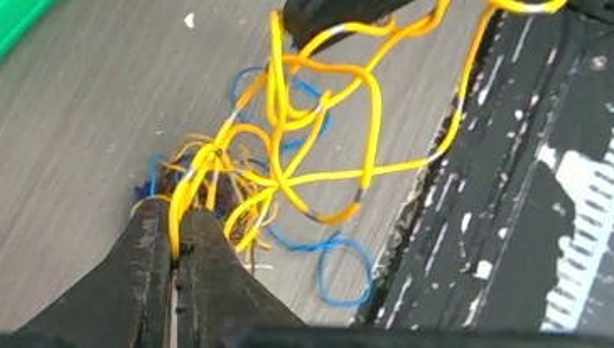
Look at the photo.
Estimate the extra distance from the camera to point column 430, row 146 compared with point column 34, row 296. Answer in inches.
3.1 inches
What's the depth to point column 528, row 65? Answer in inches.
22.1 inches
From where this photo was taken, how far away is point column 463, row 326? Answer in inches.
20.5 inches
Guess how far point column 522, row 22 is from the lens. Answer in inches.
22.2 inches
What depth does the camera see point column 498, row 267 at? Answer in inches.
20.9 inches
Camera distance of point column 599, row 112? Answer in inches.
22.3 inches
